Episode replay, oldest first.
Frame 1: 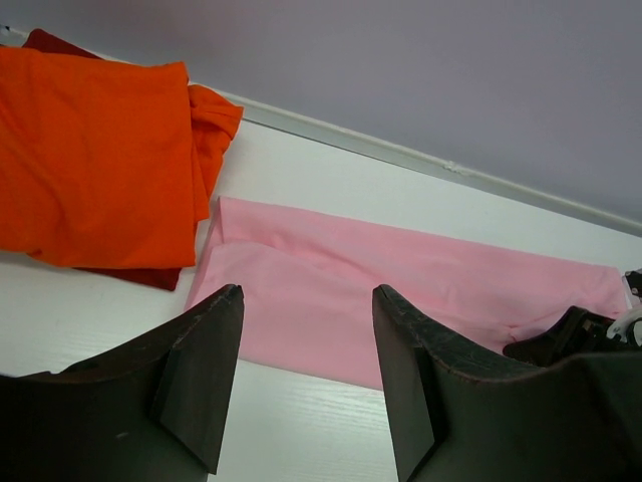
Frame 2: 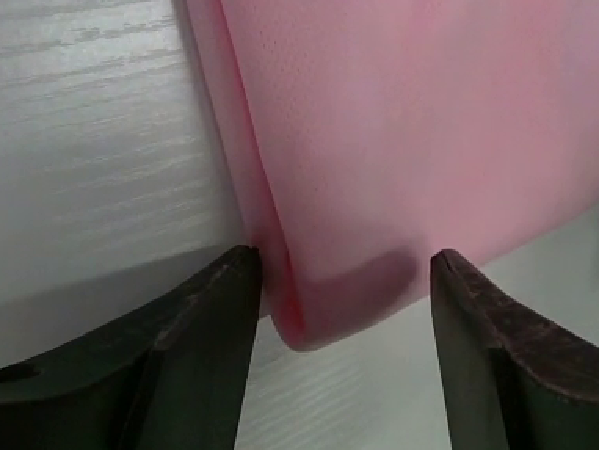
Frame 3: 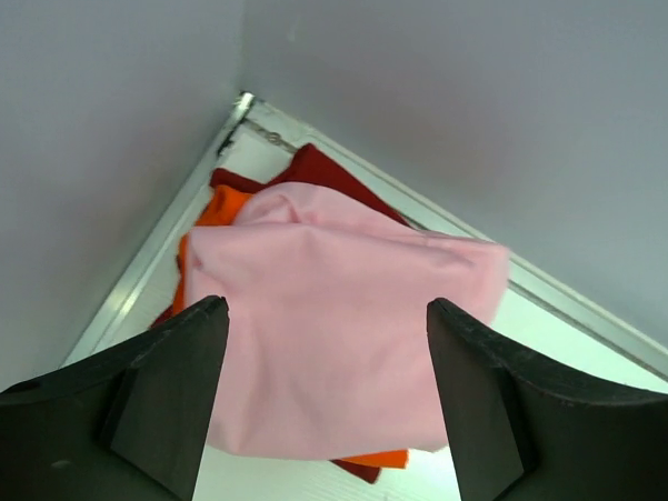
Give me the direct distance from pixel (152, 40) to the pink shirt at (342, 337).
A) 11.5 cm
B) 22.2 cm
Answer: B
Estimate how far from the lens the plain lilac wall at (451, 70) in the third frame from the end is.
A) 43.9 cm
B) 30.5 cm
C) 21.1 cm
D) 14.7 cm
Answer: A
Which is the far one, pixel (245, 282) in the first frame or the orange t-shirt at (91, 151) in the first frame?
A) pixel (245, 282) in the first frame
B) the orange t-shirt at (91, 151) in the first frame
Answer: A
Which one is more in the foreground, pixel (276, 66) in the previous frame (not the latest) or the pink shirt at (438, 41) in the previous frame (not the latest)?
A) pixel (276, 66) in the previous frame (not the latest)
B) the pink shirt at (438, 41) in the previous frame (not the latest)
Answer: A
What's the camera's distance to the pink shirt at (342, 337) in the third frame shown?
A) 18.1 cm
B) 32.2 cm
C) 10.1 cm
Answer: B
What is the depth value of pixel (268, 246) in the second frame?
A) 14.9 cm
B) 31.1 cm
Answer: A
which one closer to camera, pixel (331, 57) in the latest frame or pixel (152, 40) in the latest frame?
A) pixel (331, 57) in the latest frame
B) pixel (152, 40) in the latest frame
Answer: B
